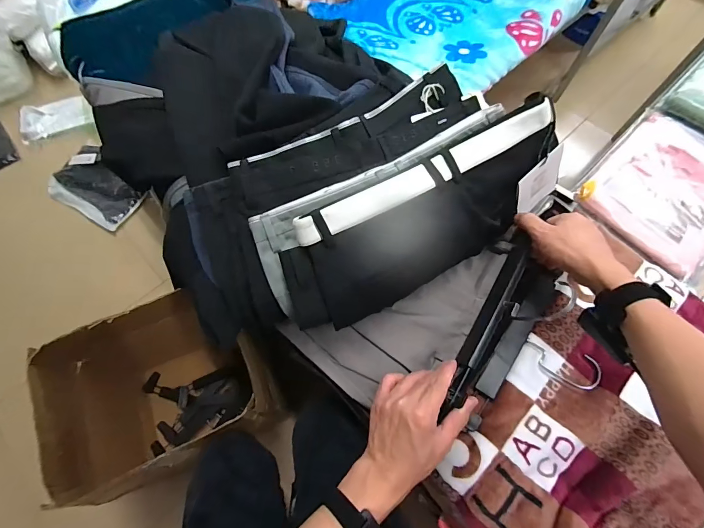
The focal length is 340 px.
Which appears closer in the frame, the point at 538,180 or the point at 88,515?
the point at 538,180

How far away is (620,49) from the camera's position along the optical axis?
185.9 cm

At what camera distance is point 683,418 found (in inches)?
10.73

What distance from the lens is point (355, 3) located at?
98.9 cm

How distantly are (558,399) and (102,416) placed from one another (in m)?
1.02

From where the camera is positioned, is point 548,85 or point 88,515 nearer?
point 88,515

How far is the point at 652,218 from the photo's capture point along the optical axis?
2.270 feet

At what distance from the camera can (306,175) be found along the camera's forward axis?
0.44 metres

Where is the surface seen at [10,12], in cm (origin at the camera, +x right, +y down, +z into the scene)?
(-143.3, -105.4, 142.5)

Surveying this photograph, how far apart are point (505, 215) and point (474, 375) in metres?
0.23

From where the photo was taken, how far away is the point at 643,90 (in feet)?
5.03

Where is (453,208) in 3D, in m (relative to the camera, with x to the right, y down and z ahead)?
(0.133, -0.073, 0.445)

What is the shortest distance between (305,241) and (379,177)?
4.95 inches

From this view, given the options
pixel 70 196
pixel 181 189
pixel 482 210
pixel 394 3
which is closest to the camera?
pixel 482 210

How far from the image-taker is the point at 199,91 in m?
0.68

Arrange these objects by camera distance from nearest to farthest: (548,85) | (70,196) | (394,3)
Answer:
1. (394,3)
2. (70,196)
3. (548,85)

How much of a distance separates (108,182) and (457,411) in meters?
1.57

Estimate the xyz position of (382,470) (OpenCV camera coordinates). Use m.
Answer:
(0.033, 0.226, 0.371)

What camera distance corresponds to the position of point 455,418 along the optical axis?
396 mm

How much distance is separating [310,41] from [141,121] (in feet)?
1.32

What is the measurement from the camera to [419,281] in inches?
18.17

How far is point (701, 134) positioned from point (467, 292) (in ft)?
2.63
